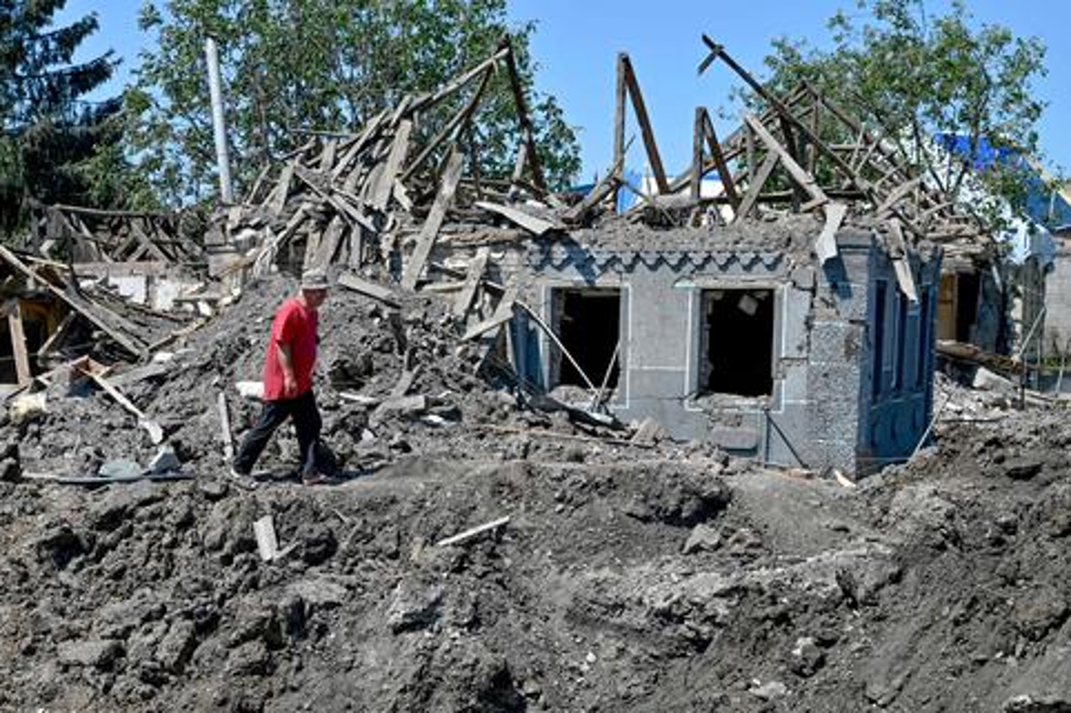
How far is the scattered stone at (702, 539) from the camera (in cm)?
968.8
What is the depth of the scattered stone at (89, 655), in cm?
922.7
